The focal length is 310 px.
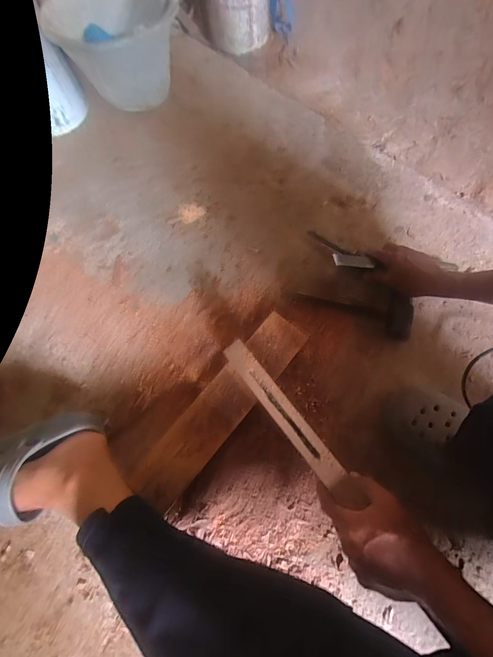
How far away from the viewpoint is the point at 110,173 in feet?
2.313

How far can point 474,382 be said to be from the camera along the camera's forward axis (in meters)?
0.520

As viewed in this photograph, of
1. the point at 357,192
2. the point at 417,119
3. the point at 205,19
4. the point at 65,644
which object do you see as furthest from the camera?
the point at 205,19

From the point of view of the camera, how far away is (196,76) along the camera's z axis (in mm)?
770

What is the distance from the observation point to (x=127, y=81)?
0.664m

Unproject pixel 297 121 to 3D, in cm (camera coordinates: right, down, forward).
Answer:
(12.6, -50.9, 72.4)

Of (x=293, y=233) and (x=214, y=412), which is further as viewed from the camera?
(x=293, y=233)

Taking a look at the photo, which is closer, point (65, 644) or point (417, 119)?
point (65, 644)

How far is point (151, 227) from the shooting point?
65.4 cm

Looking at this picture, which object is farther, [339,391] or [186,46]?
[186,46]

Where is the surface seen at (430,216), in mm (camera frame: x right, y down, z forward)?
(386, -236, 612)

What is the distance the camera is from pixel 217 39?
83.7cm

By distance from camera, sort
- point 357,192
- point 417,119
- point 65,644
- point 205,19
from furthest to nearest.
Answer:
1. point 205,19
2. point 417,119
3. point 357,192
4. point 65,644

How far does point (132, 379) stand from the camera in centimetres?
56.6

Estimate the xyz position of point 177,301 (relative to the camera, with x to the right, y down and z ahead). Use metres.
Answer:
(-0.133, -0.054, 0.602)

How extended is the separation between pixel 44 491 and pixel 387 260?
0.615m

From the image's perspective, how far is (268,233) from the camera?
0.630 metres

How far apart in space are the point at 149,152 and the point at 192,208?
0.182 meters

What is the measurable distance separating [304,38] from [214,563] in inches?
49.17

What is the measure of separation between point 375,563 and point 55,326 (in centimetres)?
63.2

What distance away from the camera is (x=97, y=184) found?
0.699 meters

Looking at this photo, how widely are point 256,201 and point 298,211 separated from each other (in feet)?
0.310

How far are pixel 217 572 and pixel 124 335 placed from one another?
1.335 feet
